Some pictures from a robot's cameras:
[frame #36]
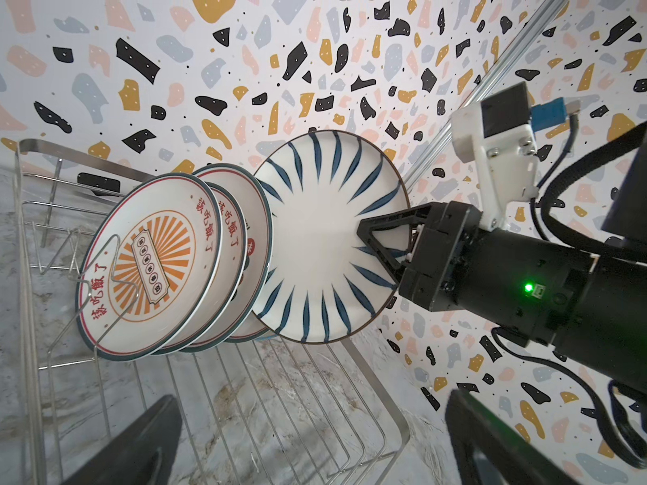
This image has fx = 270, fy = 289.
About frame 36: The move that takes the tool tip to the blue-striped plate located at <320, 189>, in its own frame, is 0.011 m right, 0.016 m up and 0.226 m forward.
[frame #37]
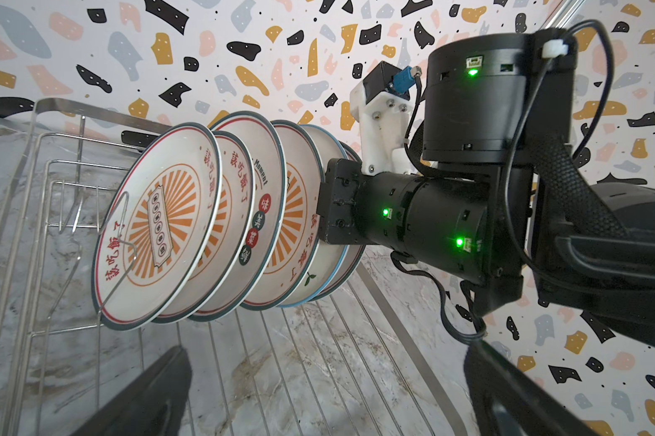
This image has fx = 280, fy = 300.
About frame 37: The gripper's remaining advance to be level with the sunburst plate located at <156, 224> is 0.169 m.
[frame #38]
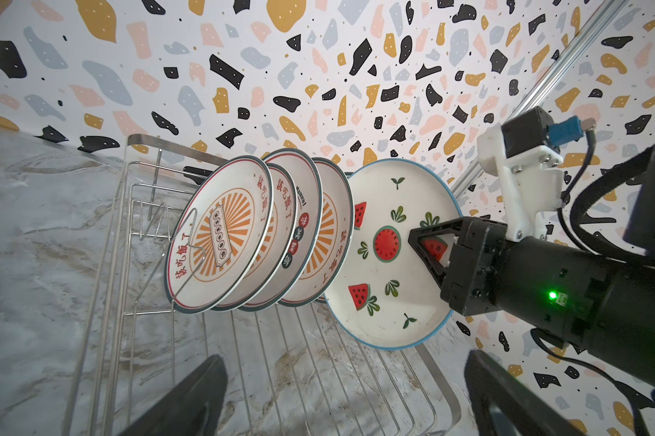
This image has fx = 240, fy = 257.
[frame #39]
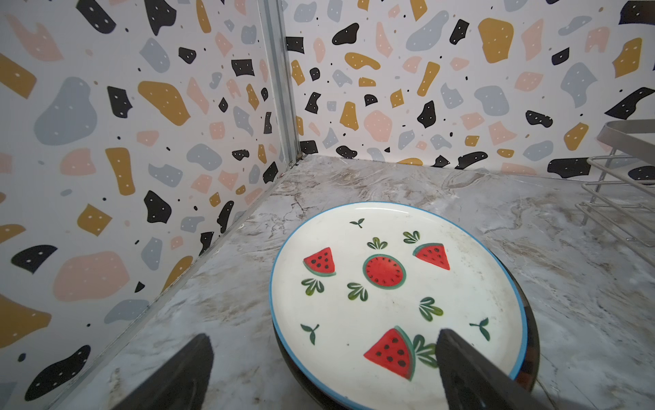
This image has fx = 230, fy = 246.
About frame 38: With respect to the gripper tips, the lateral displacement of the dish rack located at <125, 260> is 0.254 m left.
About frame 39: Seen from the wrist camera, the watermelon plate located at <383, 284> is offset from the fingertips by 0.057 m right.
